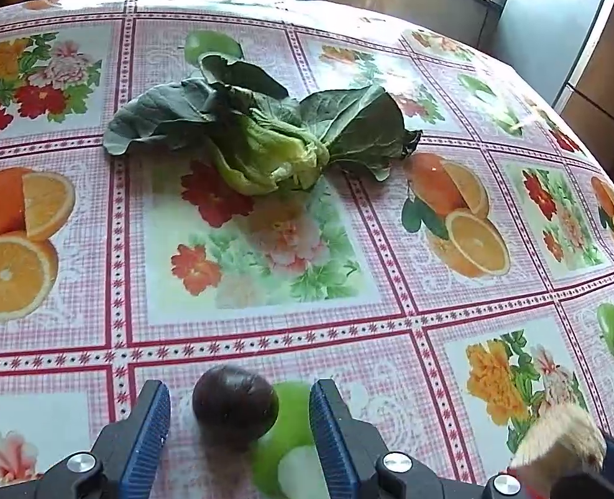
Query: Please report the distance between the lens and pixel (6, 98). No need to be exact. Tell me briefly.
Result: Pixel (6, 98) appears at a camera distance of 17 cm.
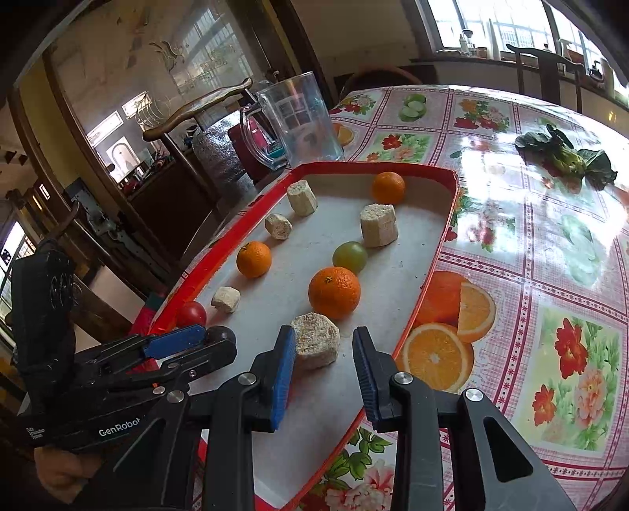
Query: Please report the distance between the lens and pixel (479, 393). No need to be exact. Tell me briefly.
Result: Pixel (479, 393) appears at a camera distance of 6 cm.
